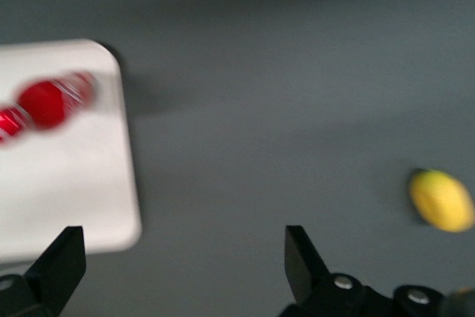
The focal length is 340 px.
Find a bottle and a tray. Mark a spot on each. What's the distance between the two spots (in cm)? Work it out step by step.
Bottle: at (43, 104), depth ≈ 26.7 cm
Tray: at (21, 195), depth ≈ 42.5 cm
Difference in the image plane ≈ 15.0 cm
Depth difference = 42.5 - 26.7 = 15.8 cm
Distance = √(difference in the image plane² + depth difference²) = √(15.0² + 15.8²) = 21.8 cm
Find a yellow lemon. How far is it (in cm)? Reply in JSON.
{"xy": [441, 200], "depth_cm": 42.1}
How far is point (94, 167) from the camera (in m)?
0.42
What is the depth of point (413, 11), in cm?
41.4
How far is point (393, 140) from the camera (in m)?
0.45
